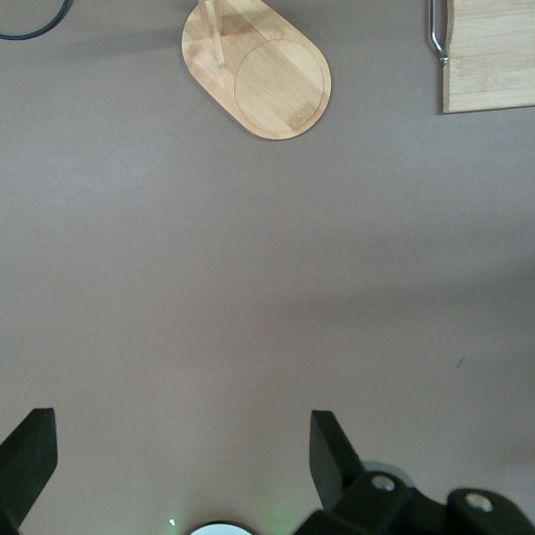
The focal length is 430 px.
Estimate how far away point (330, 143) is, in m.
0.597
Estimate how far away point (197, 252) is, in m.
0.632
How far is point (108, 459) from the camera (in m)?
0.694
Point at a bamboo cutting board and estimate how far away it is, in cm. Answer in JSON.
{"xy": [271, 84], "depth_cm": 58.0}
